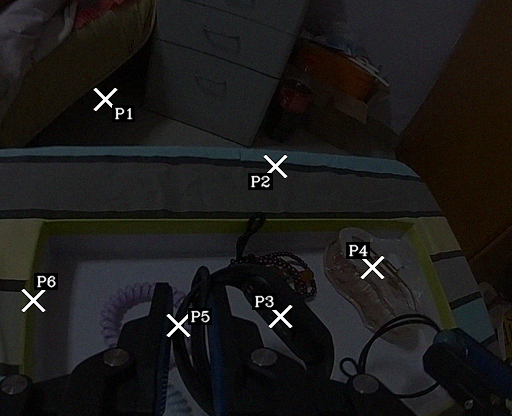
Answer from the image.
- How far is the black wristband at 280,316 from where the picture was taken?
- 4.9 inches
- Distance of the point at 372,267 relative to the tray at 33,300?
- 8.2 inches
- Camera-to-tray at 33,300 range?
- 5.2 inches
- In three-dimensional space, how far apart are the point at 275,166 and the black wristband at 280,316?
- 7.3 inches
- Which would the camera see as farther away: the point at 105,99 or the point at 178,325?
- the point at 105,99
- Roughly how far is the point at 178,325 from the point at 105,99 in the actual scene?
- 42.2 inches
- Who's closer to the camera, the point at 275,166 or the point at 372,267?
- the point at 372,267
